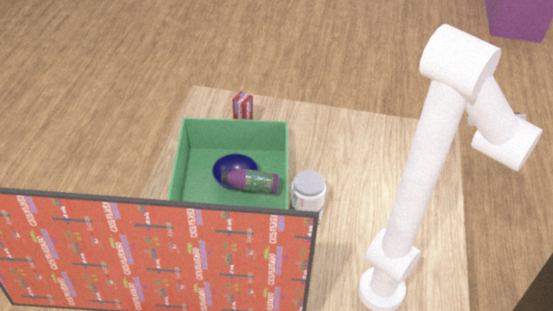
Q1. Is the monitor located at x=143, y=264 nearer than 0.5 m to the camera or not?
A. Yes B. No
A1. B

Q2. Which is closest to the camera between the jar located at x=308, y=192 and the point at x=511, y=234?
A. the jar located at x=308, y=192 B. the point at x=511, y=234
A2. A

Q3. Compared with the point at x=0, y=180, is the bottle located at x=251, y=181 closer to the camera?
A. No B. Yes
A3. B

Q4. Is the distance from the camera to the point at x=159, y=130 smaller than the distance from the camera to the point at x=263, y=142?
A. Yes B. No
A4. B

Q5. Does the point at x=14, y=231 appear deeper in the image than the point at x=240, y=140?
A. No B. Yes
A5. A

